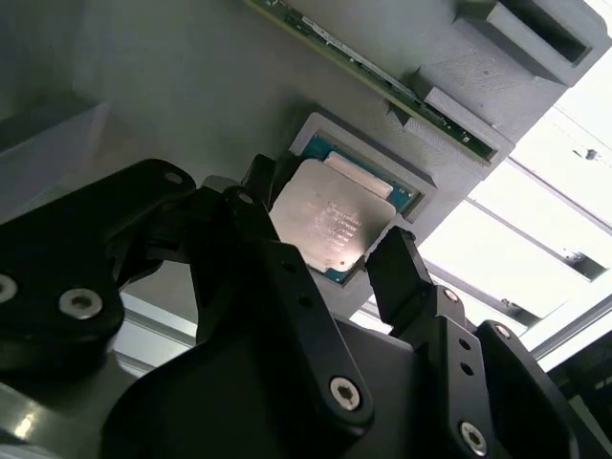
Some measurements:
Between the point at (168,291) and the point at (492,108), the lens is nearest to the point at (492,108).
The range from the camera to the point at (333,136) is 5.3 in.
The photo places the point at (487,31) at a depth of 4.5 in.
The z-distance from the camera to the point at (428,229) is 6.5 in.
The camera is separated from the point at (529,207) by 6.6 in.
